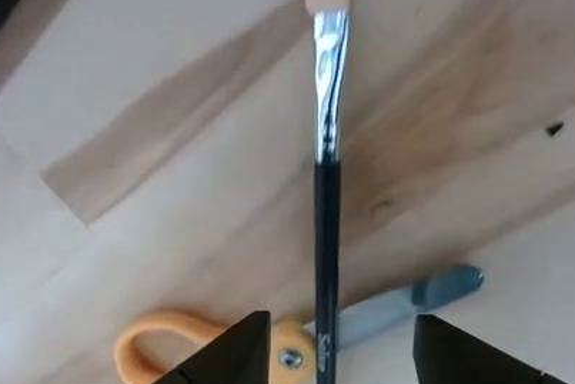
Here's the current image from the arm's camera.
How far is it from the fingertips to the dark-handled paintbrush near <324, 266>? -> 1.9cm.
